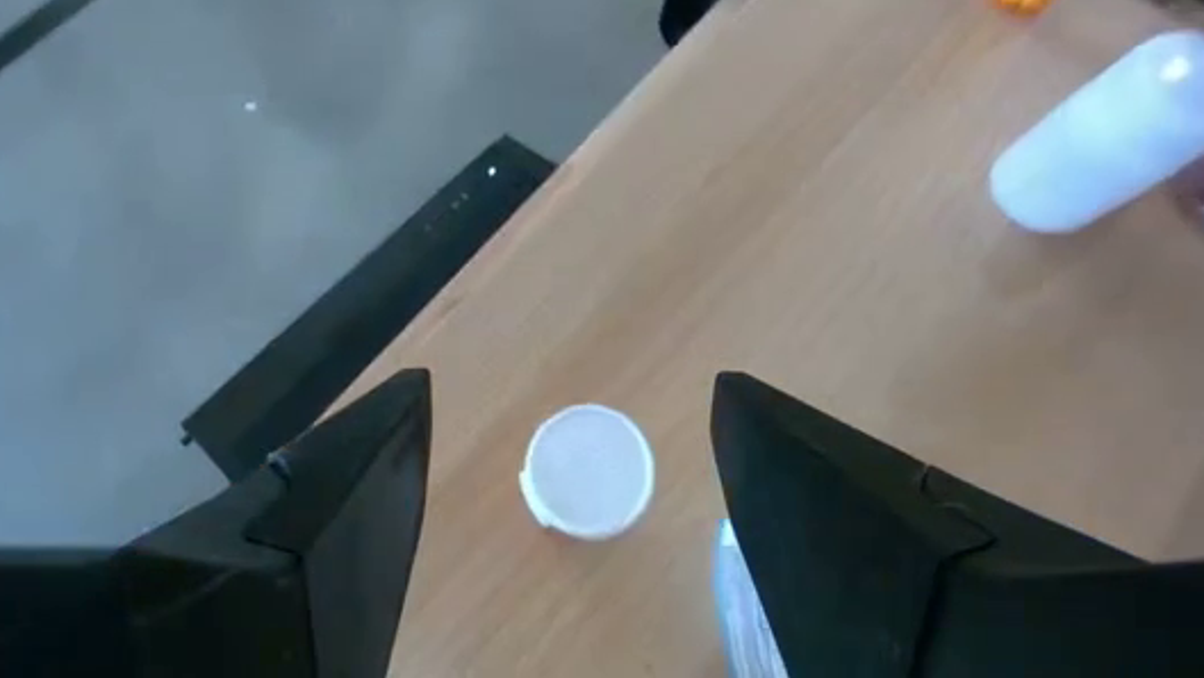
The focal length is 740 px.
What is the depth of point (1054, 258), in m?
0.229
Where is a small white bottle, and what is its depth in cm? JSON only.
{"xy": [1155, 112], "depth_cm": 18.5}
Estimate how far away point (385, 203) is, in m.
1.289
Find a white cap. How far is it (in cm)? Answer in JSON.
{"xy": [588, 478], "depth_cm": 14.7}
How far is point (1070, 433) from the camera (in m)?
0.210
